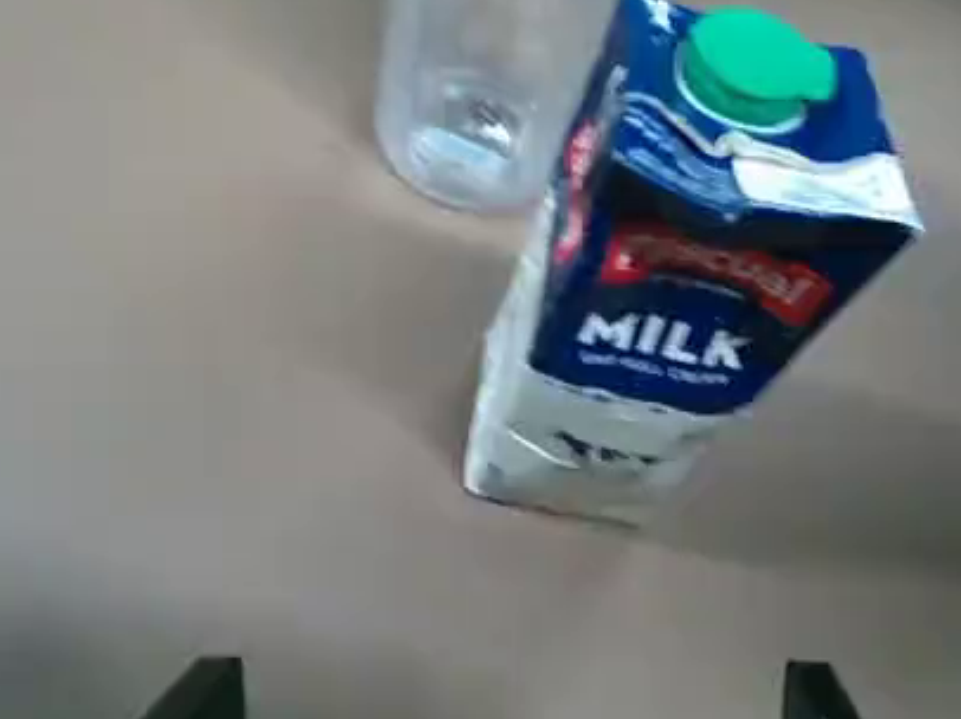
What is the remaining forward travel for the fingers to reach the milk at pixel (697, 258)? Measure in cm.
6.5 centimetres

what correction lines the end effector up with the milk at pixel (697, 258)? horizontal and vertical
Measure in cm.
right 3.7 centimetres; up 7.0 centimetres

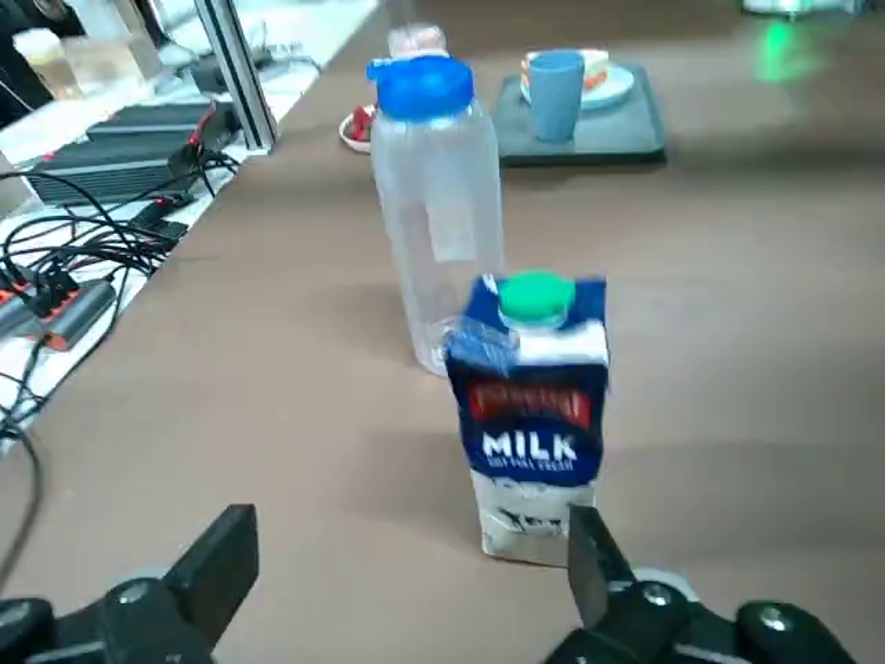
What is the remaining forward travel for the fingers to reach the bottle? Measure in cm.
24.1 centimetres

